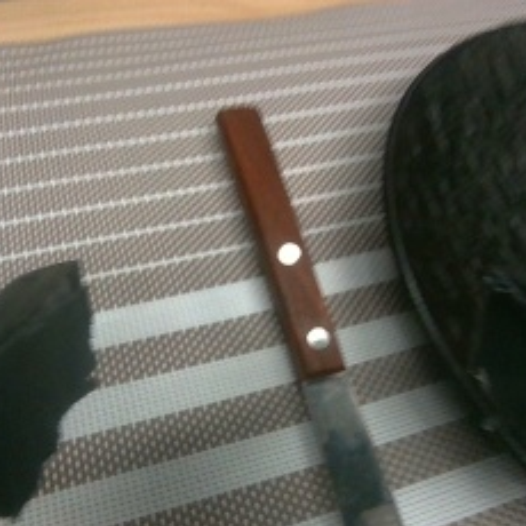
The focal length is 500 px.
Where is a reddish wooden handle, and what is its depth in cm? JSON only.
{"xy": [305, 316], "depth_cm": 13.7}
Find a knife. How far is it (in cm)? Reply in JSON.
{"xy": [369, 508], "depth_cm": 12.0}
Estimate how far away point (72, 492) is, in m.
0.121
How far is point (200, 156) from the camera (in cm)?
17.6
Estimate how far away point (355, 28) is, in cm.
22.8
